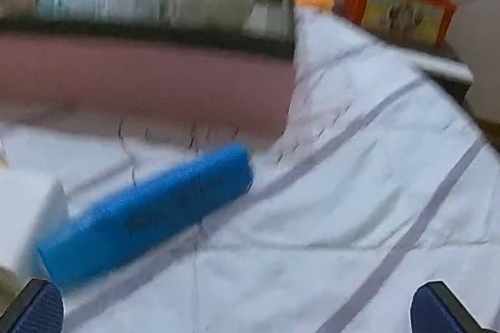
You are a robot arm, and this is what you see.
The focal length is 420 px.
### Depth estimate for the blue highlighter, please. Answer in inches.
6.2 inches

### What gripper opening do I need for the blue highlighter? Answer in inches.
1.0 inches

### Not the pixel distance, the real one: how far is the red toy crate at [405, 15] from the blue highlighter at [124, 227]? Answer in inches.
47.5 inches

